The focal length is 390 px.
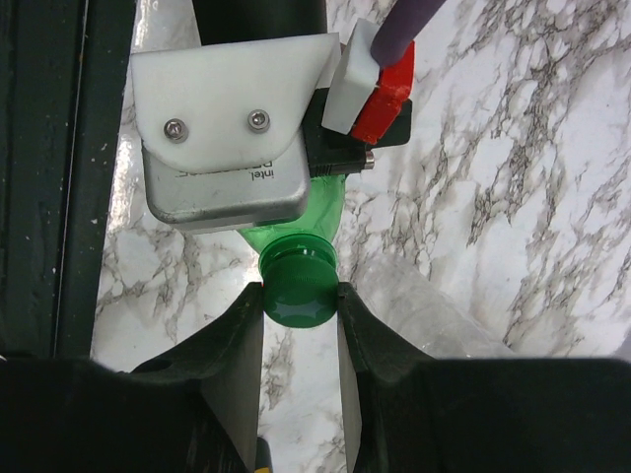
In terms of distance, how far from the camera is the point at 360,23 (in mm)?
81

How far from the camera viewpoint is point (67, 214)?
14.01 inches

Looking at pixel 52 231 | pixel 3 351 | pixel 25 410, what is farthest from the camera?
pixel 3 351

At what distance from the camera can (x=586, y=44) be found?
15.29 inches

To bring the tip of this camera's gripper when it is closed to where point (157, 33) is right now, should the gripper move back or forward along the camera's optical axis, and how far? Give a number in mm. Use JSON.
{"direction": "forward", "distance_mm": 162}

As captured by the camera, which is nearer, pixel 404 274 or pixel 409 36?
pixel 409 36

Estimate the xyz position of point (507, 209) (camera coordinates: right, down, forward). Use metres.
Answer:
(0.216, -0.033, 0.440)

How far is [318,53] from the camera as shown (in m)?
0.10

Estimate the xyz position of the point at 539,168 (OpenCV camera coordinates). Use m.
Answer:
(0.248, -0.079, 0.429)

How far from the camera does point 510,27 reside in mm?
366

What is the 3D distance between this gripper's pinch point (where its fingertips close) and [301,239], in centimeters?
1.9

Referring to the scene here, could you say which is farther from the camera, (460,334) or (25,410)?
(460,334)

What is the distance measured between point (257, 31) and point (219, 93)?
0.07 meters

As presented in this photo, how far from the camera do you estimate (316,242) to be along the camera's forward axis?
0.503 ft

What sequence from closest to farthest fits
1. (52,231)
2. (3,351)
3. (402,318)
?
1. (402,318)
2. (52,231)
3. (3,351)

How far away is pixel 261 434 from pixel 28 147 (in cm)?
40.1

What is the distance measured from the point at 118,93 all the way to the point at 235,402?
0.33 metres

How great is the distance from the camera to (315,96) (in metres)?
0.10

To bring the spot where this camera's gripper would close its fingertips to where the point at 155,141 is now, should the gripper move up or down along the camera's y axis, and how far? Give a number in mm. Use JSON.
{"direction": "up", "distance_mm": 43}

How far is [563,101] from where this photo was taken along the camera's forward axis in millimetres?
405

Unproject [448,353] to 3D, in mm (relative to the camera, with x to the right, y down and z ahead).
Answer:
(93, 82, 277)

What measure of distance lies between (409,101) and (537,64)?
0.32 m

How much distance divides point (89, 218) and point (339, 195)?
0.958 feet

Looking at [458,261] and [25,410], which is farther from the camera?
[458,261]

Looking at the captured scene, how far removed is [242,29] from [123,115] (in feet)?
0.74

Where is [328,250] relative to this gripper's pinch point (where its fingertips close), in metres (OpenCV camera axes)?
(0.010, -0.015, 0.006)

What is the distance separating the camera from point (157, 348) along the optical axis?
41.2cm
